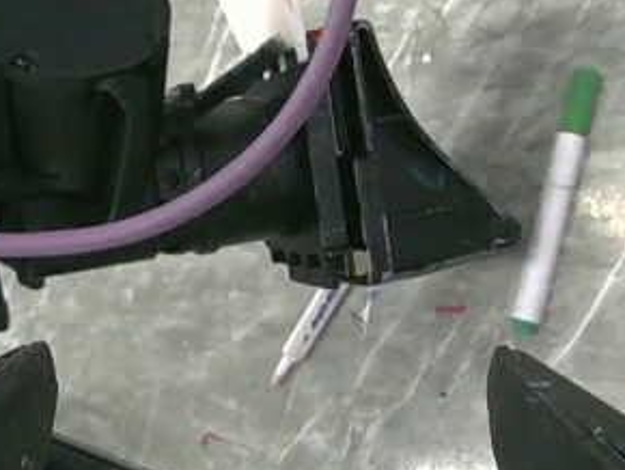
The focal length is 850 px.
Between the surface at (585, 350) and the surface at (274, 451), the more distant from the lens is the surface at (274, 451).
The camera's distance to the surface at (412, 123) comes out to 33.6 cm.
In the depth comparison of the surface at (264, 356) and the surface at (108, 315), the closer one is the surface at (264, 356).
